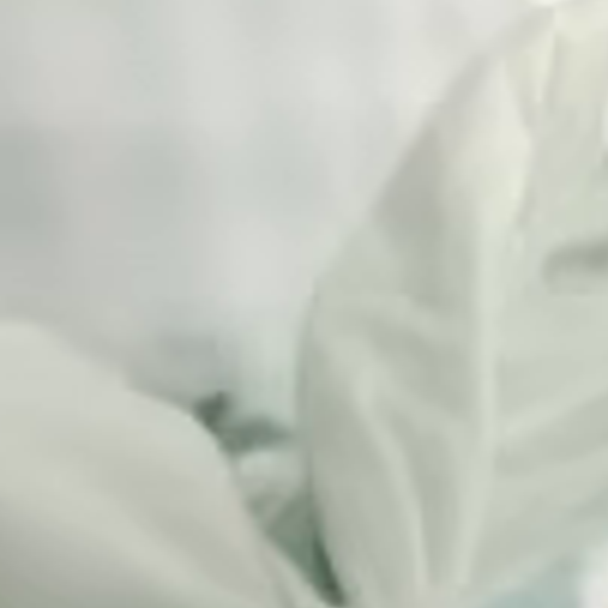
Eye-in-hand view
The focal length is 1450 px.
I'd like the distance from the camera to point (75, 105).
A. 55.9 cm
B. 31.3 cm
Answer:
A. 55.9 cm
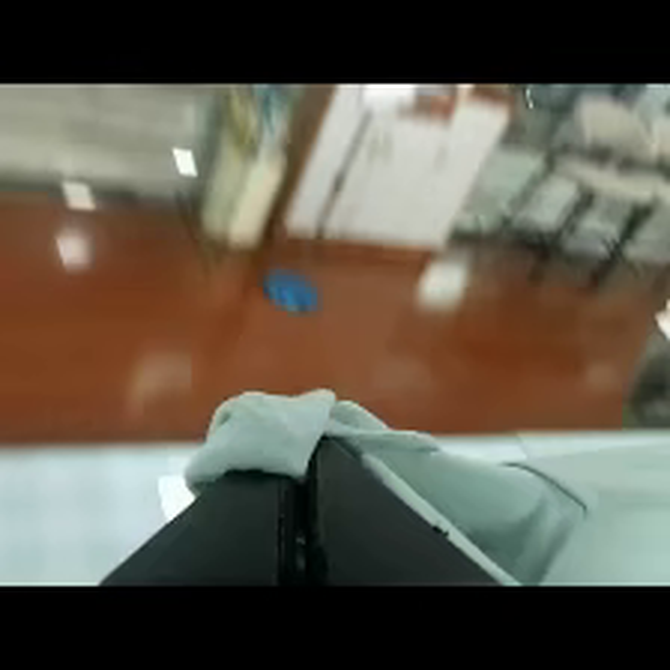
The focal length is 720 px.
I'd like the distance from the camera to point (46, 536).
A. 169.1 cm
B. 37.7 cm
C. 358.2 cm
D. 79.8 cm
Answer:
D. 79.8 cm
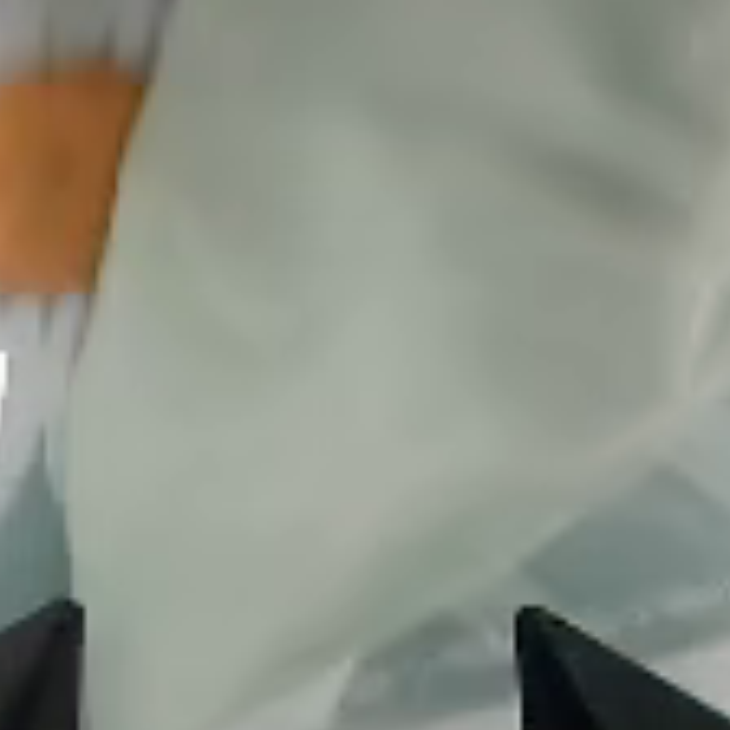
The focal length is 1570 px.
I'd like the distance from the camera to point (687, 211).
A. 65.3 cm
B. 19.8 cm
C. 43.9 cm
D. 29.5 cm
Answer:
D. 29.5 cm
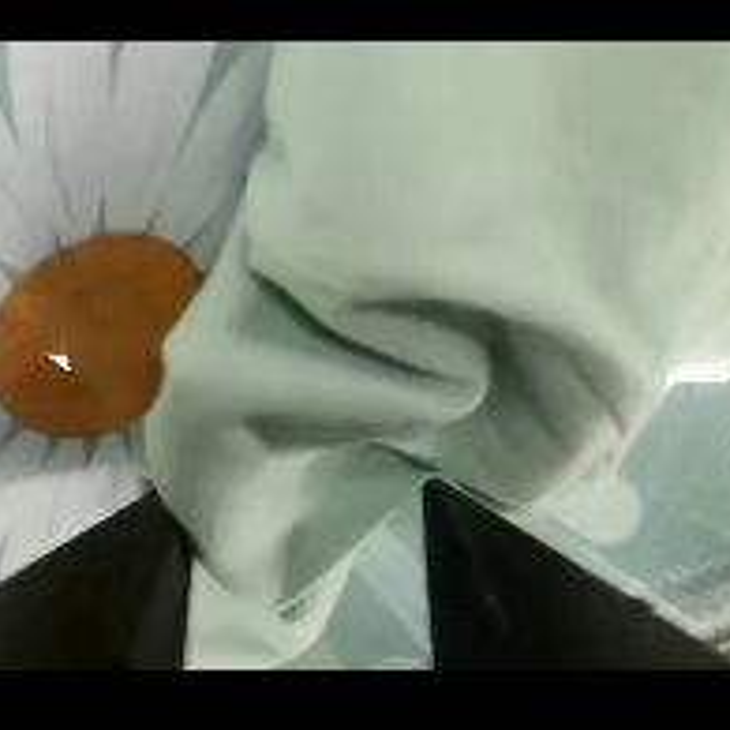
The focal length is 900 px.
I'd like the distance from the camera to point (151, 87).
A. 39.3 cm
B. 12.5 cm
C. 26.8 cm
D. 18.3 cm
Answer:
B. 12.5 cm
